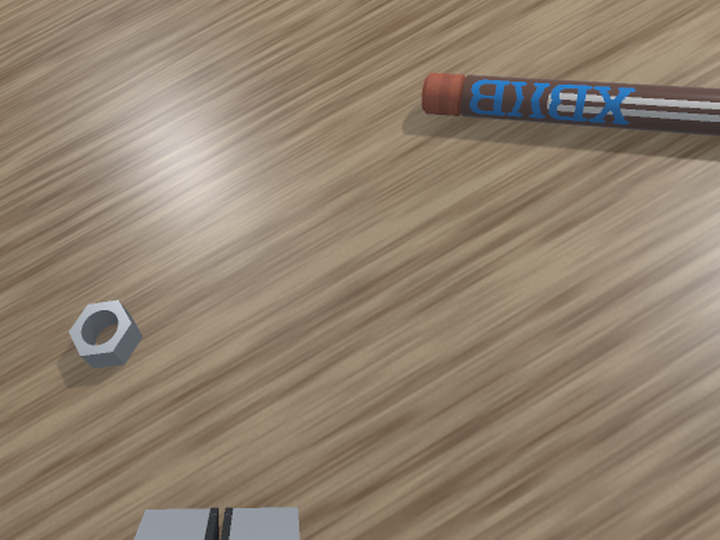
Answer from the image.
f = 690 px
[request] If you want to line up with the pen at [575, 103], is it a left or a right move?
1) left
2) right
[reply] 2
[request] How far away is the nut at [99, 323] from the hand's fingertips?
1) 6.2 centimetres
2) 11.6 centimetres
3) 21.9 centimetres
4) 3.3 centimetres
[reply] 1
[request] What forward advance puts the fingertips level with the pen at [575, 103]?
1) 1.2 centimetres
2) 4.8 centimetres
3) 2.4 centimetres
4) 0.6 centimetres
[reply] 2
